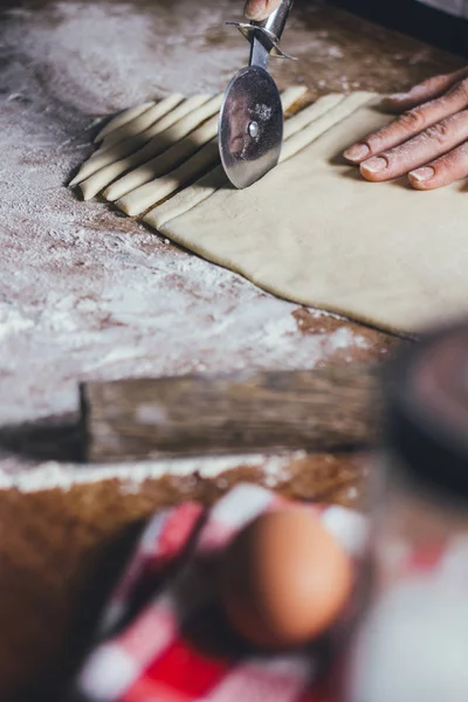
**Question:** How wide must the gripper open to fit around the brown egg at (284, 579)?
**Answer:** 52 millimetres.

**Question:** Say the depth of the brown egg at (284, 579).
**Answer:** 522 millimetres.

